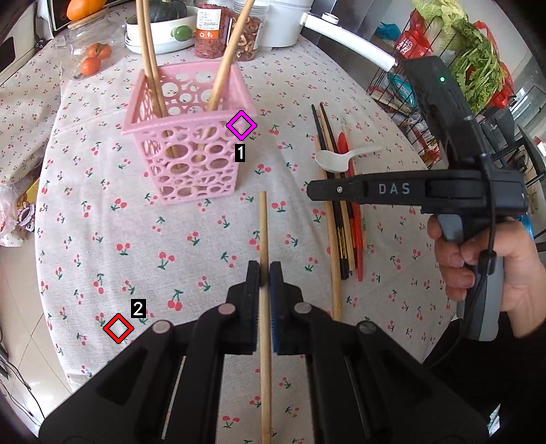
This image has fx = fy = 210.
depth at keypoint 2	12.5 cm
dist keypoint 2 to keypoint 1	18.4 cm
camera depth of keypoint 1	11.8 cm
